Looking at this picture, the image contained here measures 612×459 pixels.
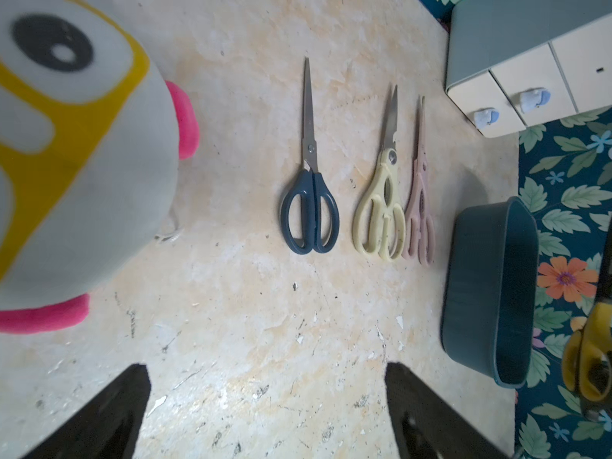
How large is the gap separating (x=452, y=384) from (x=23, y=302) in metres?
0.514

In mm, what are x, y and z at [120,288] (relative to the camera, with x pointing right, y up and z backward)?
(-115, -34, -144)

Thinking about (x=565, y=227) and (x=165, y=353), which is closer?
(x=165, y=353)

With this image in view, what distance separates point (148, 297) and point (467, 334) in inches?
15.26

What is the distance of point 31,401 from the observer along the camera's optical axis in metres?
0.116

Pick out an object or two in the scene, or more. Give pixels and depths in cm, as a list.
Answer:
- plush toy (35, 158): 6.5 cm
- pink shears (419, 222): 35.7 cm
- storage box (480, 278): 37.6 cm

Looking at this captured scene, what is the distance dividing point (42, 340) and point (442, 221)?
0.456 meters

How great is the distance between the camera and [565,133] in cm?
65.4

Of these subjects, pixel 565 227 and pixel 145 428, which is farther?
pixel 565 227

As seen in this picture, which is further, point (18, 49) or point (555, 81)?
point (555, 81)

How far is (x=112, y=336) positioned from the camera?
14.1cm

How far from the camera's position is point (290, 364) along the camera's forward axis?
0.227 m

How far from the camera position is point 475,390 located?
0.481 meters

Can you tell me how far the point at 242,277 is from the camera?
197 millimetres

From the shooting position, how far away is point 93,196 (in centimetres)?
7.7

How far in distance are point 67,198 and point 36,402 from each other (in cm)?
12.7

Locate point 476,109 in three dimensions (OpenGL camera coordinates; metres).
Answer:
(0.265, 0.177, -0.448)

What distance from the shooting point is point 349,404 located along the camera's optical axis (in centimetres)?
27.6
